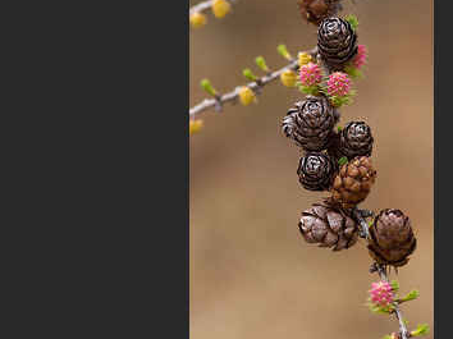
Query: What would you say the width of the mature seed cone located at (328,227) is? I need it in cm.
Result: 1.5
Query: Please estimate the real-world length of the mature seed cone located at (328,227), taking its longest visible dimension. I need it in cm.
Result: 2.1
